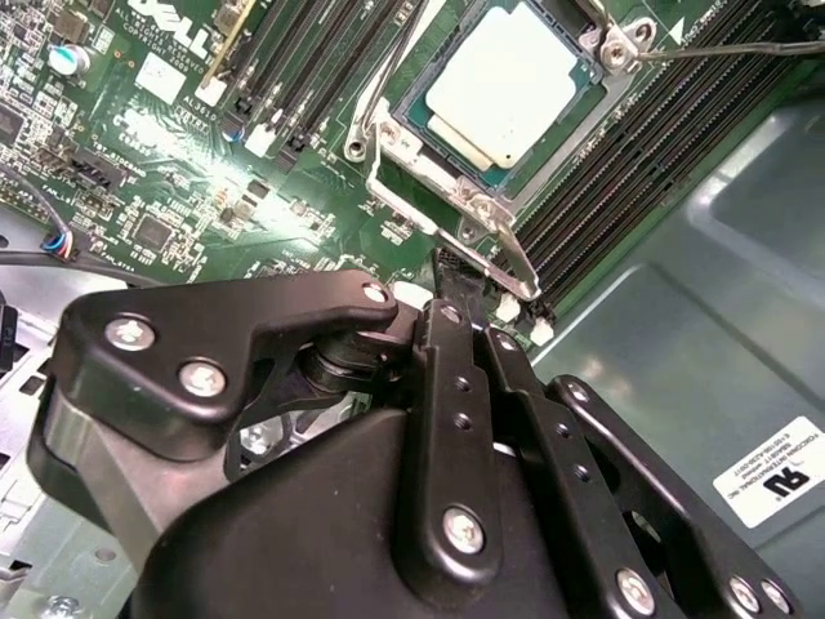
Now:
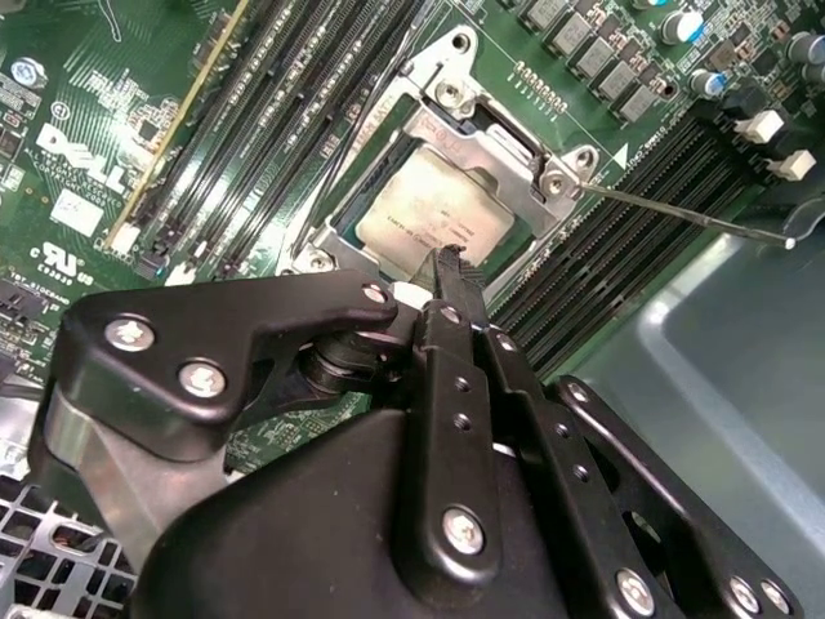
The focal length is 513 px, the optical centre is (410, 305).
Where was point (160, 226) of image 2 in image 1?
[241, 89]
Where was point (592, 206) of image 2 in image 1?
[647, 83]
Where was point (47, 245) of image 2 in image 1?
[129, 113]
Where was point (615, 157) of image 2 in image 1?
[671, 32]
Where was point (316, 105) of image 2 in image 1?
out of view
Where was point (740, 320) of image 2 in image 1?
[791, 187]
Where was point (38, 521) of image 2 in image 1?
hidden
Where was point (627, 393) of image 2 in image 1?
[678, 269]
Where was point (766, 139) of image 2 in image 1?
out of view
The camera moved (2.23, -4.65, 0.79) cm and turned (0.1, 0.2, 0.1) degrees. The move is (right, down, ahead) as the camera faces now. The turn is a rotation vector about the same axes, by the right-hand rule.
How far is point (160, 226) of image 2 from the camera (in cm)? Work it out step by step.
Same point in image 1: (241, 89)
Lens distortion: small
With the camera's turn undone = (241, 89) rotated by (-0.1, -0.2, -0.1) degrees = (239, 90)
Disparity in y = 90 - 226 = -136 px
Pixels from centre = 90 - 305 = -215 px
Depth = (focal length × move down - pixels from centre × move ahead) / disparity = (513 × (-4.65) - (-215) × 0.79) / (-136) = (-2385.45 - (-169.85)) / (-136) = -2215.6 / (-136) = 16.3 cm
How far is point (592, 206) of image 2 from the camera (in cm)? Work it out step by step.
Same point in image 1: (647, 83)
Lens distortion: small
With the camera's turn undone = (647, 83) rotated by (-0.1, -0.2, -0.1) degrees = (644, 84)
Disparity in y = 84 - 206 = -122 px
Pixels from centre = 84 - 305 = -221 px
Depth = (focal length × move down - pixels from centre × move ahead) / disparity = (513 × (-4.65) - (-221) × 0.79) / (-122) = (-2385.45 - (-174.59)) / (-122) = -2210.86 / (-122) = 18.1 cm
